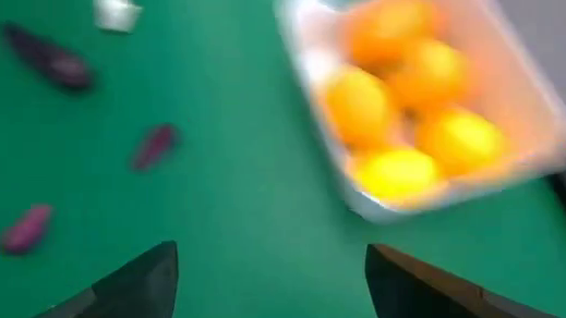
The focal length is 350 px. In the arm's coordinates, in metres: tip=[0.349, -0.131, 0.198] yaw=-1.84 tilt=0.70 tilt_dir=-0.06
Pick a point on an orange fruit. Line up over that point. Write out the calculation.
Orange fruit: at (386, 23)
Going straight down, the gripper lands at: (295, 294)
Offset right in the picture ≈ 0.086 m
Offset up in the picture ≈ 0.212 m
Picture right, in the arm's axes = (cos(yaw), sin(yaw)) = (cos(-1.84), sin(-1.84)) = (-0.266, -0.964)
Picture up, in the arm's axes = (-sin(yaw), cos(yaw)) = (0.964, -0.266)
Move = offset right × picture right + offset up × picture up = 0.086 × (-0.266, -0.964) + 0.212 × (0.964, -0.266) = (0.181, -0.139) m
Goal = tip + move = (0.349, -0.131) + (0.181, -0.139) = (0.530, -0.270) m
Length of the move = √(0.181² + (-0.139)²) = 0.228 m
Lined up before the move (within 0.02 m)? 0.228 ≥ 0.02, so no
